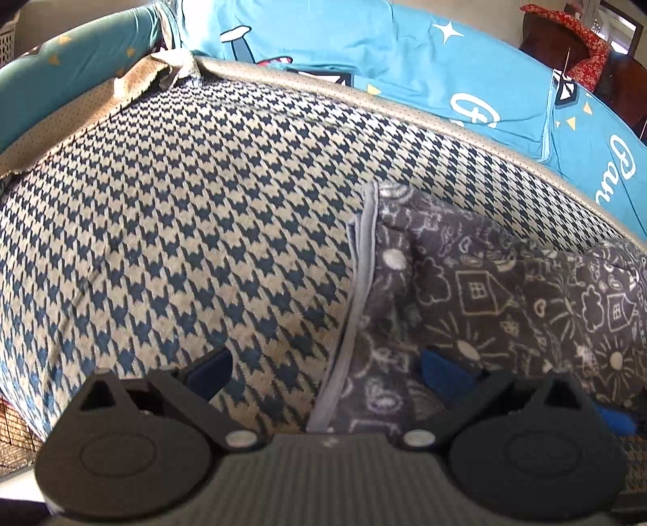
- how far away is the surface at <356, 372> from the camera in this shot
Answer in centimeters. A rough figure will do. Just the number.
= 13
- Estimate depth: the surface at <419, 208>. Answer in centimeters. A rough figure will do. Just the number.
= 22
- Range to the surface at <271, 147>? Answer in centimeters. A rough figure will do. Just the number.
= 29
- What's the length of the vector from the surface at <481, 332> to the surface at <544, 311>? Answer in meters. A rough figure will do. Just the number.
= 0.08
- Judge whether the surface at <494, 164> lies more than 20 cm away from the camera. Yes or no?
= yes
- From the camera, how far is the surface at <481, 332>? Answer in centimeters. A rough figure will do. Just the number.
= 18
